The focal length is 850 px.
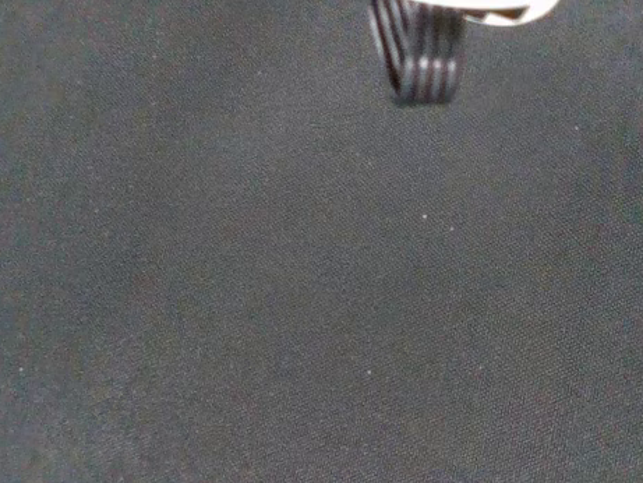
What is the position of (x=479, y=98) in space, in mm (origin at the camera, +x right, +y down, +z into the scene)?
(40, -36, 217)

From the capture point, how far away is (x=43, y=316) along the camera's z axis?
8.96 inches

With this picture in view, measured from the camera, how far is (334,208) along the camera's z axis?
21.9 centimetres

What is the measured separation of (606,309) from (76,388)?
0.13m

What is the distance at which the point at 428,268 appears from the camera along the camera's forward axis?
8.30 inches

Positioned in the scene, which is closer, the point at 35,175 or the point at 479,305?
the point at 479,305

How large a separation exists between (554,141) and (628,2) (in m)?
0.04

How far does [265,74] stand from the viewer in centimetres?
23.0

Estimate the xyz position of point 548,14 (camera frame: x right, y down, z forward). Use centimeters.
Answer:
(5.8, -5.8, 21.8)

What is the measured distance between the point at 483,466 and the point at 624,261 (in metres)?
0.06

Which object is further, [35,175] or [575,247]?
[35,175]

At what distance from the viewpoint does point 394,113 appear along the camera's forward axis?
0.22m

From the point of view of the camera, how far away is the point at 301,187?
0.22 meters

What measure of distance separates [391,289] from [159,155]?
0.237 feet

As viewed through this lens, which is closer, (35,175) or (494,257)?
(494,257)

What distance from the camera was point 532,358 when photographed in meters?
0.20

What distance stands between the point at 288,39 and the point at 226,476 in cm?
11.5

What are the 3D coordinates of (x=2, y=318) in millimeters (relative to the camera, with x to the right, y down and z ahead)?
(-84, 21, 230)

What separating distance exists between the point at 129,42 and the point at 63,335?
82 mm

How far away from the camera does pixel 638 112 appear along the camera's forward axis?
8.21 inches

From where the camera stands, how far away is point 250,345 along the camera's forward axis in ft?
0.71
